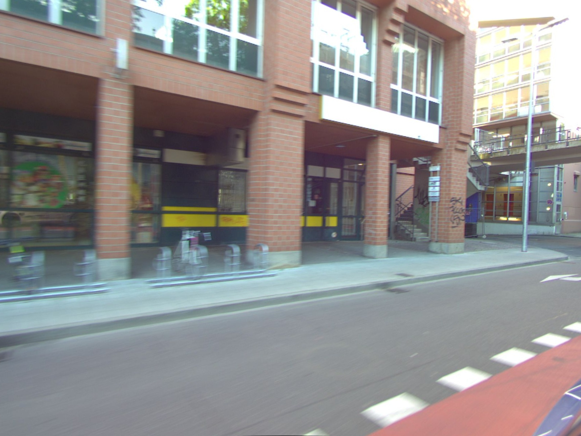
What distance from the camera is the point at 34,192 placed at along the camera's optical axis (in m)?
9.33

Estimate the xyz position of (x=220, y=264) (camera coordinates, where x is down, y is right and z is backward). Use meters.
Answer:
(1.09, -1.72, -8.83)

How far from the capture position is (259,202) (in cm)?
862

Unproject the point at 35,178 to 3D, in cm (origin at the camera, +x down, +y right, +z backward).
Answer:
(-100, -669, -936)

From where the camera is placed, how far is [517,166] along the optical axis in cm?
2582

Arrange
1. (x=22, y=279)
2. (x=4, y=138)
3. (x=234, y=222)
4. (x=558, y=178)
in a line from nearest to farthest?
(x=22, y=279), (x=4, y=138), (x=234, y=222), (x=558, y=178)

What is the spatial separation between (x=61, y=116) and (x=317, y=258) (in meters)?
7.89

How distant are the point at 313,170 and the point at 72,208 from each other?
8.51 m

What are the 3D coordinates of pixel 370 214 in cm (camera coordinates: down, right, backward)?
(-10, 247, -1122)

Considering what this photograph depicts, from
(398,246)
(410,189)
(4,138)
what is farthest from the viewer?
(410,189)

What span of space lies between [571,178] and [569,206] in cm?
222

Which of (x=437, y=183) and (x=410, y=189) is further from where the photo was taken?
(x=410, y=189)

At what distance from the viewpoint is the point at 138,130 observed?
35.2ft

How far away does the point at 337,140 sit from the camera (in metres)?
12.2

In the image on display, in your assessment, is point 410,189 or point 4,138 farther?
point 410,189

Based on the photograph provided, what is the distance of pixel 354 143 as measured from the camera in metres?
12.8

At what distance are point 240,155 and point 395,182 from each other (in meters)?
9.25

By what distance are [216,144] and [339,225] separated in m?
6.54

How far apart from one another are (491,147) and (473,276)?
22614mm

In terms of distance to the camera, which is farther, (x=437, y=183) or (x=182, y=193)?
(x=437, y=183)

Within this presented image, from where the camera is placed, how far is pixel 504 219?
1230 inches

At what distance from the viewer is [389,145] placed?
1286 centimetres

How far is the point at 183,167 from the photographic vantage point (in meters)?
11.5
